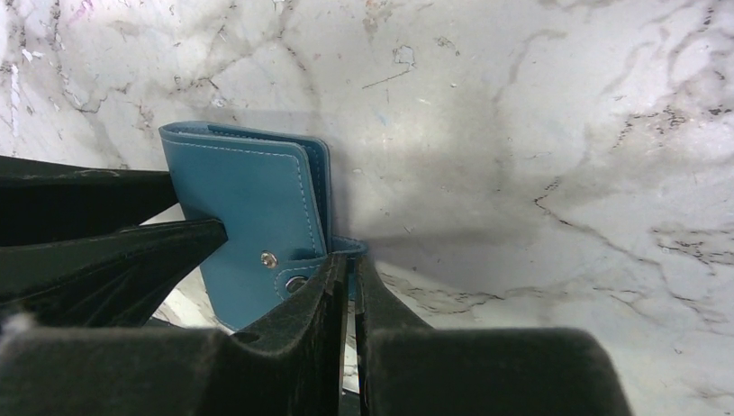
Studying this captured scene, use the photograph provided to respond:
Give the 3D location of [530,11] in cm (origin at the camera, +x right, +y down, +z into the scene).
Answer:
(4.1, -5.0, 9.9)

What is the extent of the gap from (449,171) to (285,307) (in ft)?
0.223

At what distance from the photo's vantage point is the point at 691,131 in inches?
3.74

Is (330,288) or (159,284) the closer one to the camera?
(330,288)

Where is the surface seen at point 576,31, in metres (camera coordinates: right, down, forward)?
(0.052, -0.044, 0.097)

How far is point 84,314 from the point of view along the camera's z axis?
132 millimetres

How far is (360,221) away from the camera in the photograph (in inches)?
6.02

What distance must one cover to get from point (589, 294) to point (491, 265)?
0.031m

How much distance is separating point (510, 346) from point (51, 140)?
0.289 m

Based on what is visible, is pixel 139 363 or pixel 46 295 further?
pixel 46 295

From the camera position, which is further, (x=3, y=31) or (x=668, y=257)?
(x=3, y=31)

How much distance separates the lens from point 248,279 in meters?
0.175

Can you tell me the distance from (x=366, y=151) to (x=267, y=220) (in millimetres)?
48

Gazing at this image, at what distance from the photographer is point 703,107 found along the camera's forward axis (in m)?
0.092

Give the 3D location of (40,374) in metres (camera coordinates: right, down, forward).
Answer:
(-0.027, 0.014, 0.031)

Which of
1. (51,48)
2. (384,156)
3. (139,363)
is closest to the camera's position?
(139,363)

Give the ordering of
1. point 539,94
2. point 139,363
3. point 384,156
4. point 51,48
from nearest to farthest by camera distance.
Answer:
point 139,363, point 539,94, point 384,156, point 51,48

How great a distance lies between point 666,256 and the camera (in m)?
0.109

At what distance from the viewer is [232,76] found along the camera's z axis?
150 mm

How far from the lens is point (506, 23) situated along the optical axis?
0.103 metres

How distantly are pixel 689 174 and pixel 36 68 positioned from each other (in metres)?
0.289

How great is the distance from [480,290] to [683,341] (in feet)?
0.199

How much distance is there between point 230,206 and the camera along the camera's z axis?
158 millimetres
